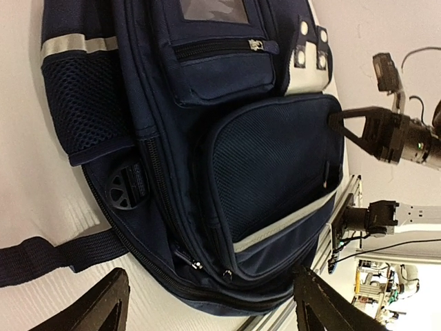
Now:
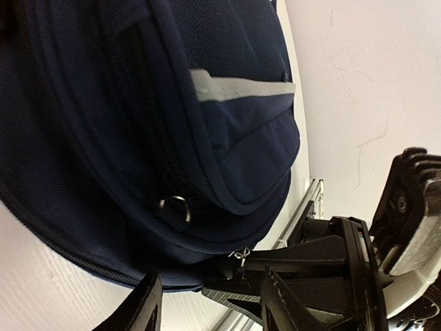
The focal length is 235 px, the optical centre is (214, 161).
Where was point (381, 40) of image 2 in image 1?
[403, 48]
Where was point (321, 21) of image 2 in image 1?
[351, 35]
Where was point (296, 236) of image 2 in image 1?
[339, 220]
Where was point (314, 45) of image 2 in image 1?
[347, 57]
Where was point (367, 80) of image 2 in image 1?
hidden
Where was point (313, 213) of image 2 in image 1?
[353, 204]
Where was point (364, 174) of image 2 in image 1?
[396, 168]
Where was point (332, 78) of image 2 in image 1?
[364, 84]
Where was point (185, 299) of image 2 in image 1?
hidden
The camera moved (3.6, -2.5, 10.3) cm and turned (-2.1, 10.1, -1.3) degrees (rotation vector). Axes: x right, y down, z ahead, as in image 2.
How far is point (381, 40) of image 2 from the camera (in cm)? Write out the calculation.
Same point in image 1: (403, 48)
Lens distortion: too large to triangulate
Depth by eye ≈ 42.4 cm
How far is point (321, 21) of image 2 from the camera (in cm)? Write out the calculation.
Same point in image 1: (351, 35)
Lens distortion: too large to triangulate
Depth by eye ≈ 49.3 cm
